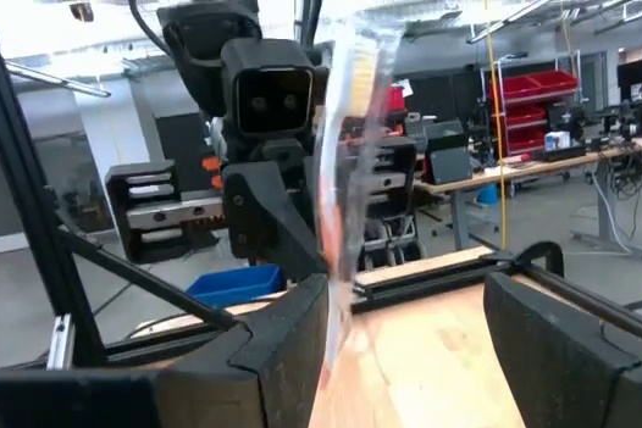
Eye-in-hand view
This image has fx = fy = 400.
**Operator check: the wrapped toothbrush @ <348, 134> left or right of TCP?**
Left.

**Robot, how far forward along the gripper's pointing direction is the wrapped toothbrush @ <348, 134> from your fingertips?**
5.8 cm or so.

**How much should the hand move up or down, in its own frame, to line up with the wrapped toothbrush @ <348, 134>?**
Go 3.3 cm up.

